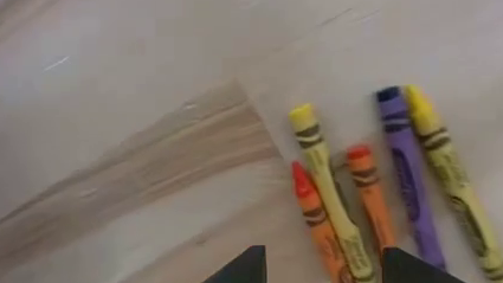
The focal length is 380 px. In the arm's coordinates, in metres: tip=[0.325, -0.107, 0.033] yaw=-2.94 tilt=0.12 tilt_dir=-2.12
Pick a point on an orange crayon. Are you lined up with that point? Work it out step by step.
Orange crayon: at (323, 232)
Where the gripper would land: (310, 224)
Offset right in the image ≈ 0.005 m
Offset up in the image ≈ -0.003 m
Image right, in the arm's axes = (cos(yaw), sin(yaw)) = (cos(-2.94), sin(-2.94)) = (-0.980, -0.200)
Image up, in the arm's axes = (-sin(yaw), cos(yaw)) = (0.200, -0.980)
Move = offset right × image right + offset up × image up = 0.005 × (-0.980, -0.200) + (-0.003) × (0.200, -0.980) = (-0.005, 0.002) m
Goal = tip + move = (0.325, -0.107) + (-0.005, 0.002) = (0.320, -0.105) m
Length of the move = √((-0.005)² + 0.002²) = 0.005 m
Lined up (within 0.02 m)? 0.005 < 0.02, so yes
